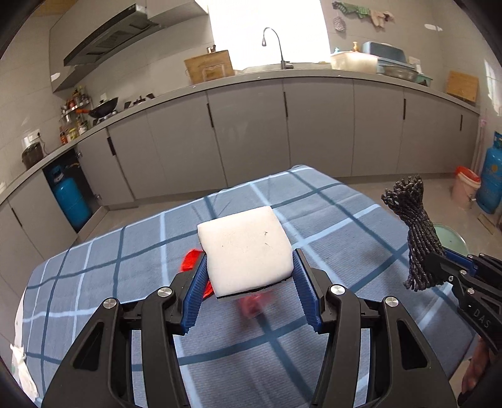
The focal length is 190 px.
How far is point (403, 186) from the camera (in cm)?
14.4
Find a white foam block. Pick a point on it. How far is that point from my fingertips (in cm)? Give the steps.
Where the fingertips would meet: pixel (248, 256), depth: about 13.1 cm
White foam block: pixel (248, 249), depth: about 11.5 cm
Forward = object depth - fingertip depth = 11.5 - 13.1 = -1.6 cm
Right of the fingertips: about 0.0 cm
Down from the fingertips: about -0.8 cm
Distance = sqrt(forward^2 + right^2 + down^2) = sqrt((-1.6)^2 + 0.0^2 + (-0.8)^2) = 1.8 cm
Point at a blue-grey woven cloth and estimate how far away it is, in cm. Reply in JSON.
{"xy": [236, 360], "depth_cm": 15.4}
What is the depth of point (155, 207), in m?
1.400
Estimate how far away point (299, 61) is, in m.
1.194
